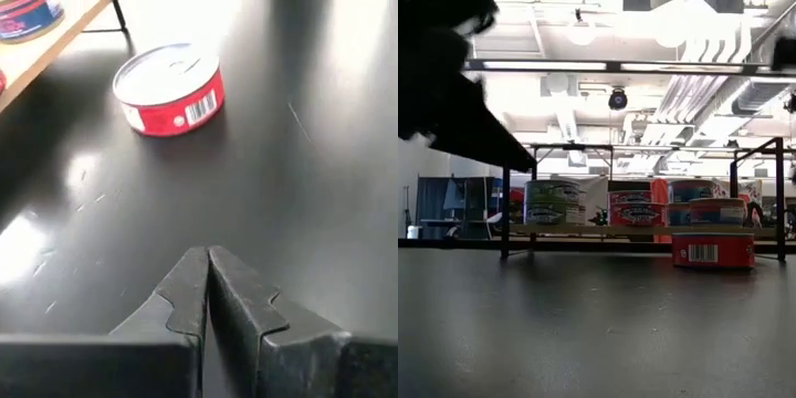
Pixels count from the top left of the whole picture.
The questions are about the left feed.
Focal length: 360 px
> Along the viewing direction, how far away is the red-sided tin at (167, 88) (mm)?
263 mm
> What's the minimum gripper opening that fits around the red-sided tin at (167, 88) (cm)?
7.8 cm
